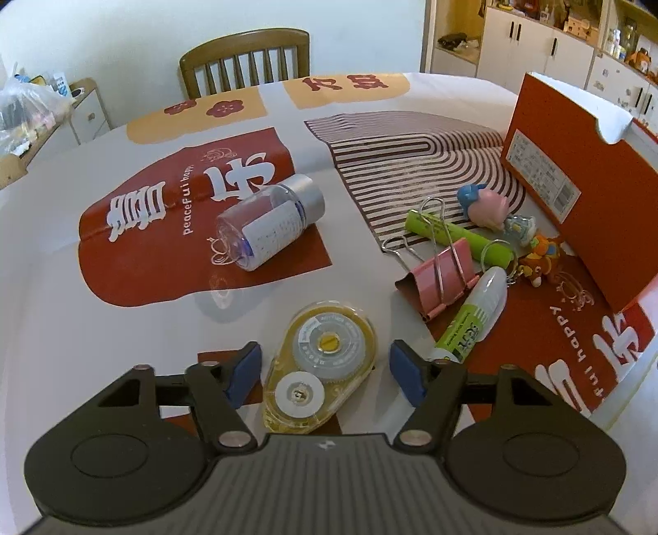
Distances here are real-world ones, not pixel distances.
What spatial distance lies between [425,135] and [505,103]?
290 mm

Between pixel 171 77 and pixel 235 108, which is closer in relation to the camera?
pixel 235 108

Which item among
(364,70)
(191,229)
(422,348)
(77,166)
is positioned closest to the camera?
(422,348)

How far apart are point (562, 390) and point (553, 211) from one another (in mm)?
165

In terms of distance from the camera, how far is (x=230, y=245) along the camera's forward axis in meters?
0.185

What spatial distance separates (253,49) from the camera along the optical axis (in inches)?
32.64

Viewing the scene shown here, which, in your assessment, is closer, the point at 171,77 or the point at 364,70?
the point at 171,77

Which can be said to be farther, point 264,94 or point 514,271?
point 264,94

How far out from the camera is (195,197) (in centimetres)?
24.6

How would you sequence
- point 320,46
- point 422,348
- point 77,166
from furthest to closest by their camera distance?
point 320,46, point 77,166, point 422,348

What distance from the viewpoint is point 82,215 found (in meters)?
0.229

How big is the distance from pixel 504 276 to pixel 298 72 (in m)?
1.087

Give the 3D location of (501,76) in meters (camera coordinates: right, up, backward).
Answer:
(1.365, 1.542, -1.741)

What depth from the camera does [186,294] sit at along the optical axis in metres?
0.186

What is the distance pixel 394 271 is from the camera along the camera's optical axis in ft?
0.658

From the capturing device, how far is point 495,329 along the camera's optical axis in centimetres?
17.0

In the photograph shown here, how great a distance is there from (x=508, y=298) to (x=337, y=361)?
0.125m

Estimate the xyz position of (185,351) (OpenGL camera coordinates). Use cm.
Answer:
(-8.1, -4.4, -16.0)

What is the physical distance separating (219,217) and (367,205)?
0.386 feet

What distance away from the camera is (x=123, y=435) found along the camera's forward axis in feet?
0.169

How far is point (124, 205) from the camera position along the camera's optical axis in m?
0.235

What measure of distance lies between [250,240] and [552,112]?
273mm

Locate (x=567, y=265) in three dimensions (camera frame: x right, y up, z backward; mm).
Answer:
(202, 7, -200)
